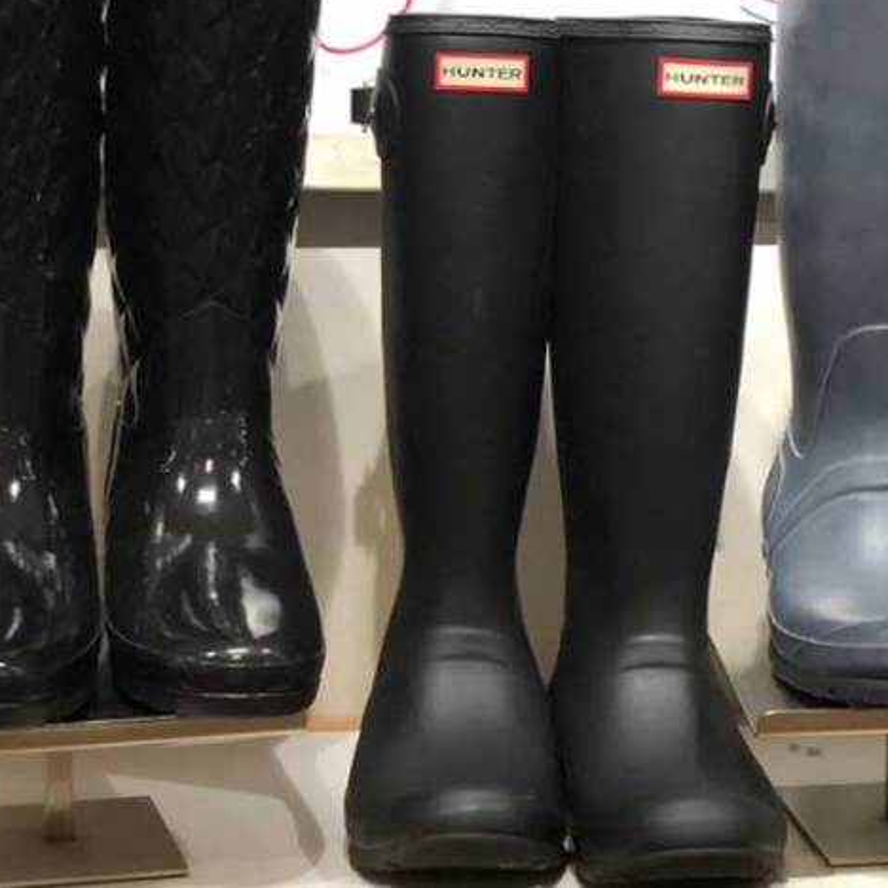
Query: What length does the matte black rain boot near (462, 452) have? Give it in m. Round it. Reply in plain English.
Result: Roughly 0.4 metres at its longest.
Query: What's the distance to the square metal base near (59, 862) from the camera position? Give it in m. Round it. Reply in plain English.
Result: About 1.7 metres from the camera.
